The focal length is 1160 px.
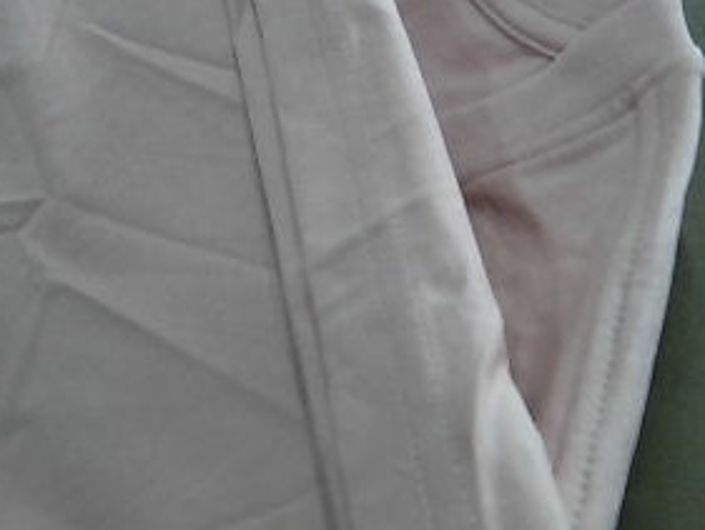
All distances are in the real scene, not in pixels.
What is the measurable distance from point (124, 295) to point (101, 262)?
0.01 m

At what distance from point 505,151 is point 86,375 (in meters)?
0.10

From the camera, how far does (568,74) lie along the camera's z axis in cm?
25.1

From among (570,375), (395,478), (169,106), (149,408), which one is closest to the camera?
(395,478)

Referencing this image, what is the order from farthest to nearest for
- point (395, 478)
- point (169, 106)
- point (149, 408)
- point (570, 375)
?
point (169, 106), point (149, 408), point (570, 375), point (395, 478)

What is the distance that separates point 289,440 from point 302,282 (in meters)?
0.03

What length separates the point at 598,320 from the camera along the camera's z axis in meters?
0.23

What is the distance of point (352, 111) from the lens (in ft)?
0.79

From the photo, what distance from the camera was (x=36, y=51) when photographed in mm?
283

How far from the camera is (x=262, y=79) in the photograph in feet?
0.86

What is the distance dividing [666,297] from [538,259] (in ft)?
0.09

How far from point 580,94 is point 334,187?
5.8 centimetres

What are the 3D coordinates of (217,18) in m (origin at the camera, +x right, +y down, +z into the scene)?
(-0.032, -0.058, 0.276)

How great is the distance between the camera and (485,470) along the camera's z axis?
19.2 centimetres

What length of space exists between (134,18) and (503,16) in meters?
0.09

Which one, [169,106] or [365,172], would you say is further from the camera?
[169,106]

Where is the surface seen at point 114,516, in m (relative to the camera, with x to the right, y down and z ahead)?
(-0.049, 0.052, 0.238)

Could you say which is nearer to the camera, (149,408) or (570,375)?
(570,375)

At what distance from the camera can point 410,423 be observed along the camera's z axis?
201 mm

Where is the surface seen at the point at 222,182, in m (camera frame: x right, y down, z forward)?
(-0.029, -0.019, 0.261)

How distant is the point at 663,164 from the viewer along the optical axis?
0.780 feet

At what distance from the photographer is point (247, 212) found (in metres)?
0.26

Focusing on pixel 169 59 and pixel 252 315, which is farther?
pixel 169 59
